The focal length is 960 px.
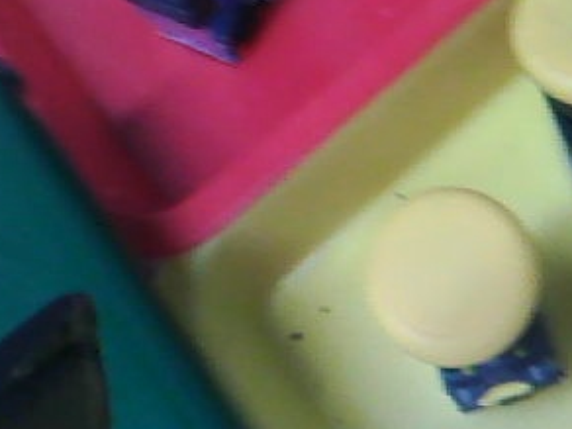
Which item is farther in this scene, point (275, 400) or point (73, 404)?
point (275, 400)

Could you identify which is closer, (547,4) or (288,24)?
(547,4)

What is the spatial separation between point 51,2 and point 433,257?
0.707 feet

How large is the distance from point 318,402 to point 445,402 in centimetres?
3.7

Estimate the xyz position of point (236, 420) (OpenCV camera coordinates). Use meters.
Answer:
(-0.011, 0.046, 0.231)

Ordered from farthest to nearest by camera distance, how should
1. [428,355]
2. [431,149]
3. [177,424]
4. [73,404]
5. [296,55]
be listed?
[296,55] → [431,149] → [177,424] → [428,355] → [73,404]

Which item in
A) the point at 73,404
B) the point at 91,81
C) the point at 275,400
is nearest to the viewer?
the point at 73,404

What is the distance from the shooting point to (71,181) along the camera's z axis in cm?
26.2

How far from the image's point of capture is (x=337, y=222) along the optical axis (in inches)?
11.69

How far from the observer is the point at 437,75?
27.9cm

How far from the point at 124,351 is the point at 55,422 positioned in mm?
133

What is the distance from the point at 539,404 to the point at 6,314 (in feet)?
0.456

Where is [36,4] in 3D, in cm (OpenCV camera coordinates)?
(-9.2, -7.8, 36.6)

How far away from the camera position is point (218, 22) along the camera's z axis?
12.30 inches

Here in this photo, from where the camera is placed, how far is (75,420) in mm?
110

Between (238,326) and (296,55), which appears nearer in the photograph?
(238,326)

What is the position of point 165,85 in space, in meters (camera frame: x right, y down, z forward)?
(-0.041, -0.044, 0.335)

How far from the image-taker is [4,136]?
0.266 meters

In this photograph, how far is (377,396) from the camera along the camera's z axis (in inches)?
11.05

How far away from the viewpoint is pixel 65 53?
352 mm

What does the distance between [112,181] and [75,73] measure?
0.207 ft

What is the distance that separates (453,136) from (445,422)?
0.084 metres

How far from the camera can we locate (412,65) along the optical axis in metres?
0.273
